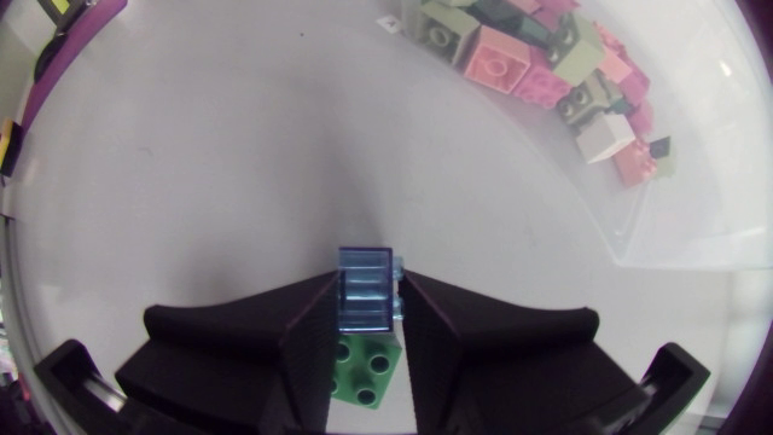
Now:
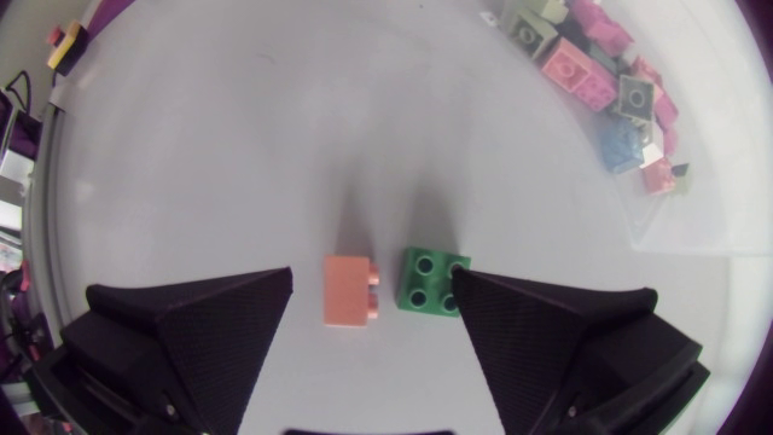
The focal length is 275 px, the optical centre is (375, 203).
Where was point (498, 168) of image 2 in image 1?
[419, 233]
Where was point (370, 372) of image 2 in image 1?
out of view
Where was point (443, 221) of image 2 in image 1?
hidden
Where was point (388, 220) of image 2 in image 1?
hidden
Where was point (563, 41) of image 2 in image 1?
[485, 31]
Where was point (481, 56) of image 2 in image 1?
[381, 80]
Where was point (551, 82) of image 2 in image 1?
[482, 88]
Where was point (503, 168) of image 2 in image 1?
[426, 231]
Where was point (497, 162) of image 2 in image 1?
[416, 226]
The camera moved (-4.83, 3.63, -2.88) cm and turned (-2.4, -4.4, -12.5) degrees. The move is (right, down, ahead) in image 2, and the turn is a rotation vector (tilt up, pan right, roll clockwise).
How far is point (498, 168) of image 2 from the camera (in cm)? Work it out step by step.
Match in image 1: (419, 233)
Lens distortion: too large to triangulate
Estimated depth: about 15.8 cm
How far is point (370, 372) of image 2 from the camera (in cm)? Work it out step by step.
Match in image 1: out of view, so can't triangulate
Estimated depth: about 13.4 cm
